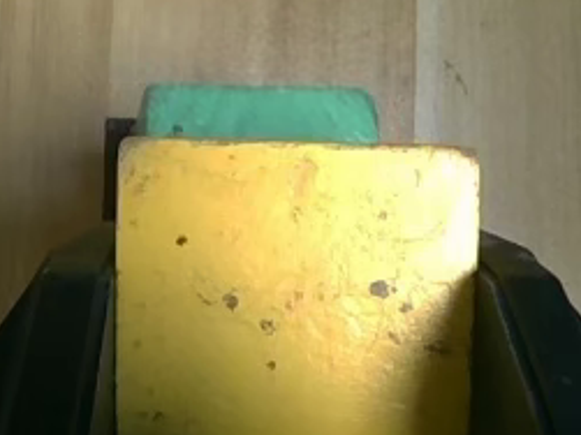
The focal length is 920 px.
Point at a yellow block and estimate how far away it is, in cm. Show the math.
Position in the image: (295, 276)
Edges: (119, 307), (471, 317)
Size in pixels = √((471 - 119)² + (317 - 307)²) = 352 px
Physical size ≈ 4.0 cm
Depth = focal length · physical size / size in pixels = 920 · 4.0 / 352 = 10.5 cm
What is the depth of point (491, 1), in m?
0.247
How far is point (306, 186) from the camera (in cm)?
10.3
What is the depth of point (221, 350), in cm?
10.2
